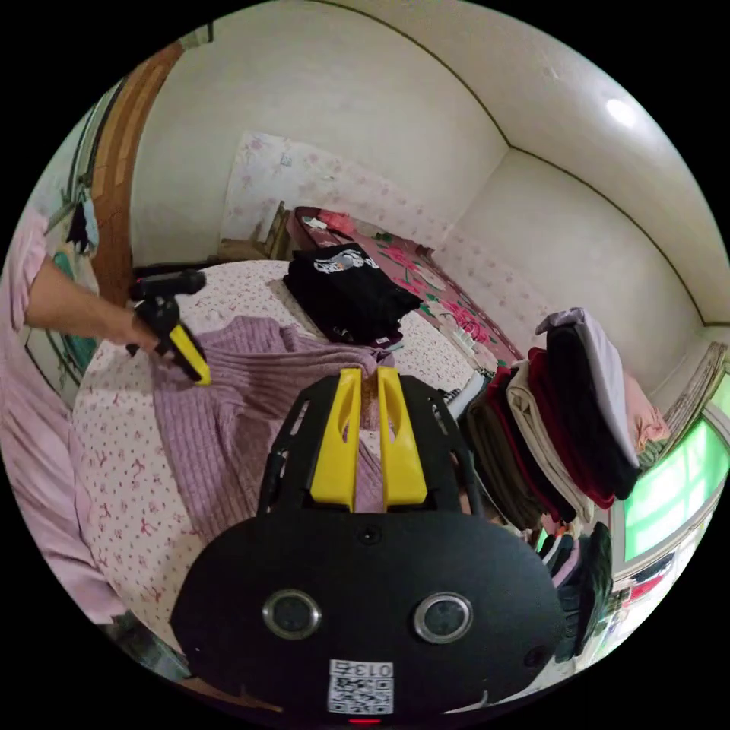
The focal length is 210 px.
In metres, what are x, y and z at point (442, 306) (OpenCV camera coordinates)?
(0.674, -0.568, 1.767)

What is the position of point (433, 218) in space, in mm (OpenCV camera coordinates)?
(876, -1985, 2290)

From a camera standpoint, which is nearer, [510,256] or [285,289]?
[285,289]

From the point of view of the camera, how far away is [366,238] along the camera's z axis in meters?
2.07

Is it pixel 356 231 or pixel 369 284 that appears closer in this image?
pixel 369 284

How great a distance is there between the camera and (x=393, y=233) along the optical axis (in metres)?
2.29

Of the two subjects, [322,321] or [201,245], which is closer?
[322,321]

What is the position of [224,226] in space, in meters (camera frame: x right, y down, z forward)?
(-1.277, -1.302, 1.417)

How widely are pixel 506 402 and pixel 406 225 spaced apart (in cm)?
263.4

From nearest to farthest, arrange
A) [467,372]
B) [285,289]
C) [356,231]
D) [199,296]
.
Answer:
1. [199,296]
2. [285,289]
3. [467,372]
4. [356,231]

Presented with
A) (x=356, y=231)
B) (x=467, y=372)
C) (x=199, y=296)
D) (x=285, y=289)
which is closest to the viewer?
(x=199, y=296)

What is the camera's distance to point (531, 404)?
1.232 ft

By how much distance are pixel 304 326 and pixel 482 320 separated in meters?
2.20

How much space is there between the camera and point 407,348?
891mm

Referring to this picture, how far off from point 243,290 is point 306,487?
782 mm

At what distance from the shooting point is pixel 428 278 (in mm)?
2147

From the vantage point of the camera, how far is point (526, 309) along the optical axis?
2.12 metres

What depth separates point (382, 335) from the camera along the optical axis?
0.64m

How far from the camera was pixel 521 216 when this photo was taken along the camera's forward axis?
1811 millimetres

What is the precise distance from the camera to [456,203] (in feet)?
7.13

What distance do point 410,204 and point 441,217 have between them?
57.3 centimetres

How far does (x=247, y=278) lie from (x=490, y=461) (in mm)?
975

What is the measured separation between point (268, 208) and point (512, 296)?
2.86 m
